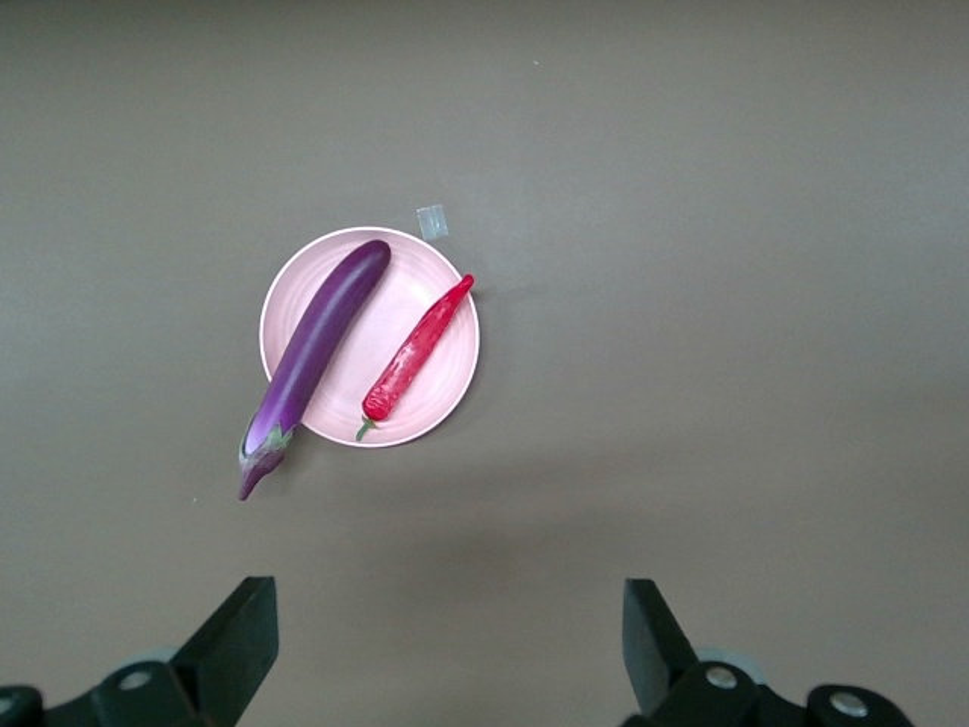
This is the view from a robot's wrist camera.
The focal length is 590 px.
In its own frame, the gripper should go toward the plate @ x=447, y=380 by 2.9 cm left and 1.9 cm up.
